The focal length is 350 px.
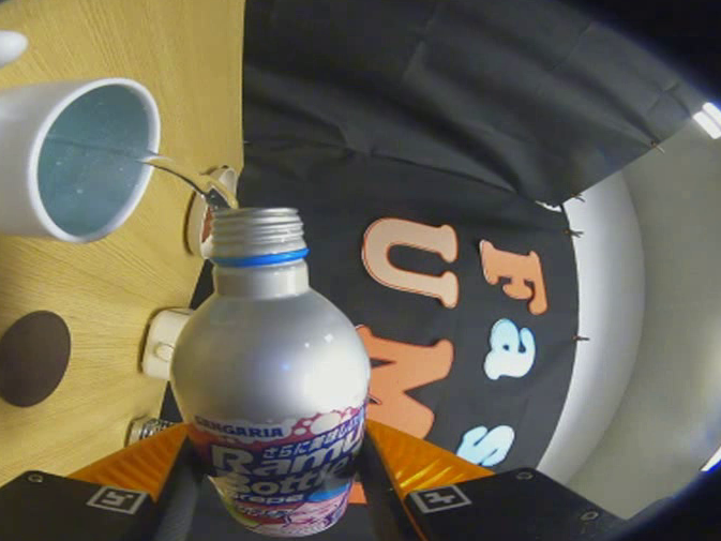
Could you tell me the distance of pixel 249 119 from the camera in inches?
31.36

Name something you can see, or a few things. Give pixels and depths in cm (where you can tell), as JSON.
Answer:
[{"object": "dark round coaster", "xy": [31, 358], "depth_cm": 16.7}, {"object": "bottle", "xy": [270, 370], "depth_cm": 8.6}, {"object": "white cup", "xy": [4, 167]}]

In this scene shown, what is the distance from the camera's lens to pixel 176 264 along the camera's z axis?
1.659ft

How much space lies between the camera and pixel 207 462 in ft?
0.313

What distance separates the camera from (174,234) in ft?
1.512

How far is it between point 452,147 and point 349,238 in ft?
1.395

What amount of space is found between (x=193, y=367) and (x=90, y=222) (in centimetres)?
9.3

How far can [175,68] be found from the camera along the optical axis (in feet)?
0.938

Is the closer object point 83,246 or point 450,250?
point 83,246

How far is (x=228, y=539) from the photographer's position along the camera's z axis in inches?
23.69

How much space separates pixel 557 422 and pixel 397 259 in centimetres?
83.3

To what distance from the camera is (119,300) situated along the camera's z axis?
1.063ft

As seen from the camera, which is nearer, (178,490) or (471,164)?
(178,490)

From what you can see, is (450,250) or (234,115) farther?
(450,250)

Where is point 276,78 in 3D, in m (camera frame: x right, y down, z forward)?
(-0.159, -0.520, 0.692)

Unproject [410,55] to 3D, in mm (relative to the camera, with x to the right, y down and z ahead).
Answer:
(151, -548, 639)

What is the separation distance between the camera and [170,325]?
0.439 meters

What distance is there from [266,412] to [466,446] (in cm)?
99.0
